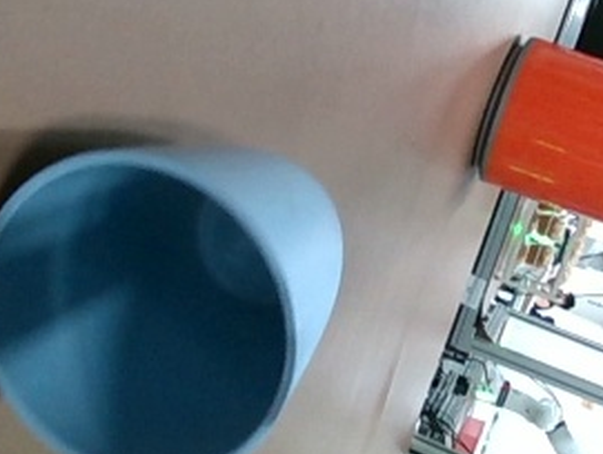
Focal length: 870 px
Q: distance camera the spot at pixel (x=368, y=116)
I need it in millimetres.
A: approximately 488 mm
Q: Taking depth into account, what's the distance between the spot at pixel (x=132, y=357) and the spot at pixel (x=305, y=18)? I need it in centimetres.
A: approximately 16.1 cm
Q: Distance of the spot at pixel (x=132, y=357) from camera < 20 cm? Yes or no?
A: no
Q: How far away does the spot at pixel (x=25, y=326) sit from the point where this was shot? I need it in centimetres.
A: approximately 22.2 cm
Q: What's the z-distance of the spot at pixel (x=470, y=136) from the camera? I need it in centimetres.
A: approximately 90.2 cm
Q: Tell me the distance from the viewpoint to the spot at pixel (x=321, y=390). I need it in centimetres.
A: approximately 63.9 cm
